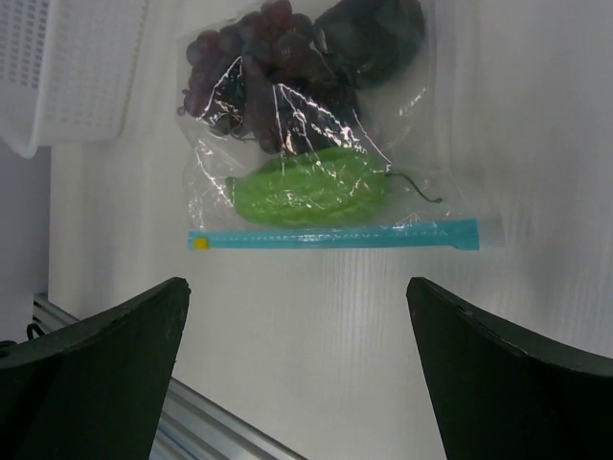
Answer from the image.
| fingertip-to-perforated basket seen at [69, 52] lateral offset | left 24.1 centimeters |
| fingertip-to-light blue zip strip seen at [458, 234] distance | 9.3 centimeters |
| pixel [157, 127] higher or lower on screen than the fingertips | higher |
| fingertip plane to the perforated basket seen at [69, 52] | 31.2 centimeters |
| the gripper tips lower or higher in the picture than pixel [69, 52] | lower |
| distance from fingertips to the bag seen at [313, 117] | 11.6 centimeters |
